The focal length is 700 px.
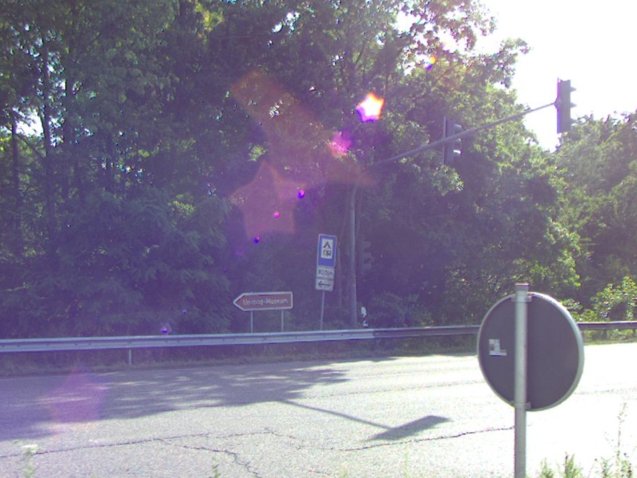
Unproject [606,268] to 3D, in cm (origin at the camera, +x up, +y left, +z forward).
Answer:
(-167, -1549, 4155)

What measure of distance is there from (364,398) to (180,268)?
1044 centimetres

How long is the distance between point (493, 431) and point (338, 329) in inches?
506

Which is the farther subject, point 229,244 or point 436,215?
point 436,215

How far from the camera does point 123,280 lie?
67.6 feet

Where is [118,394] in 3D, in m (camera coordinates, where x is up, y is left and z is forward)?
(-2.26, 3.04, 10.23)

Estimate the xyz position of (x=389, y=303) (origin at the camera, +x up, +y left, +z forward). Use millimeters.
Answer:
(-2375, -2572, 27313)

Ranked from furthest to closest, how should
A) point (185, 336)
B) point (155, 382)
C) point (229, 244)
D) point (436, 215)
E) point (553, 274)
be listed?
1. point (553, 274)
2. point (436, 215)
3. point (229, 244)
4. point (185, 336)
5. point (155, 382)

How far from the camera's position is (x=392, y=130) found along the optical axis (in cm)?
2435

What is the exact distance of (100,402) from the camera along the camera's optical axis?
9.30 meters

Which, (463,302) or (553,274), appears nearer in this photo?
(463,302)

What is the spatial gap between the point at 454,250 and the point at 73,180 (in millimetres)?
14694

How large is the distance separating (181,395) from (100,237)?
31.2ft

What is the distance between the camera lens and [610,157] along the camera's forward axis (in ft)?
218

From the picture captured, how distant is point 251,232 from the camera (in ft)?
73.8

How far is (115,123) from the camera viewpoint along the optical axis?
1844 centimetres

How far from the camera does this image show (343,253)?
1080 inches

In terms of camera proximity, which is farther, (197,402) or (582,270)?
(582,270)

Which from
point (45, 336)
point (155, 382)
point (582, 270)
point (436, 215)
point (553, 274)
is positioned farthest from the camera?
point (582, 270)

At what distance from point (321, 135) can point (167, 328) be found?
8.24 m

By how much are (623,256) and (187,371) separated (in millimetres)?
35135

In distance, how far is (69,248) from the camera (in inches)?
768

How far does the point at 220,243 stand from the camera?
72.7 ft
